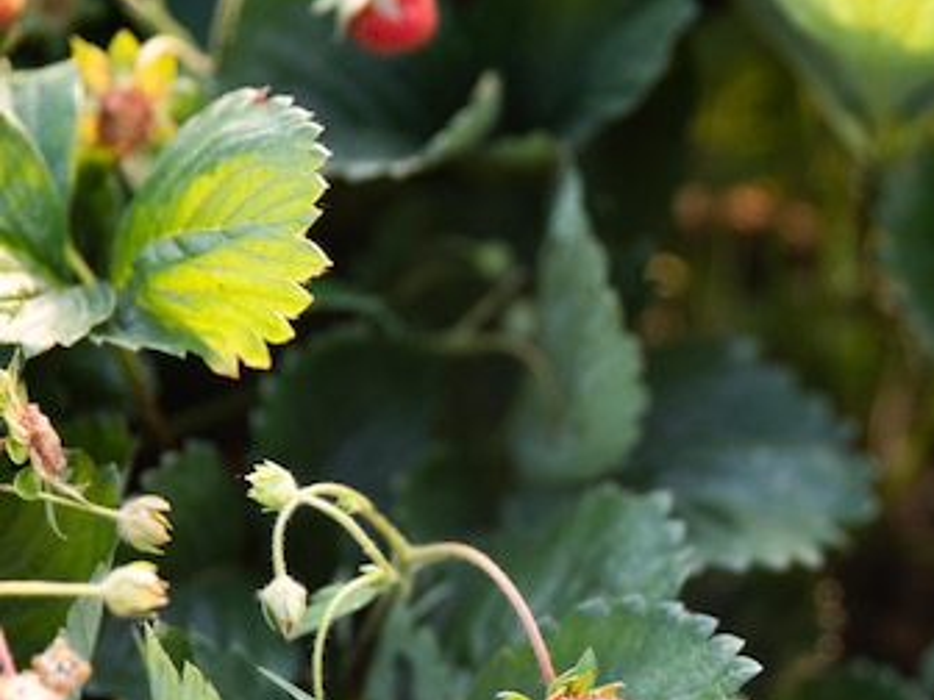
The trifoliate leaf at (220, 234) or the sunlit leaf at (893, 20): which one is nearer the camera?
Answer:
The trifoliate leaf
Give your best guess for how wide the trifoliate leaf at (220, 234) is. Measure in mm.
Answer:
Roughly 42 mm
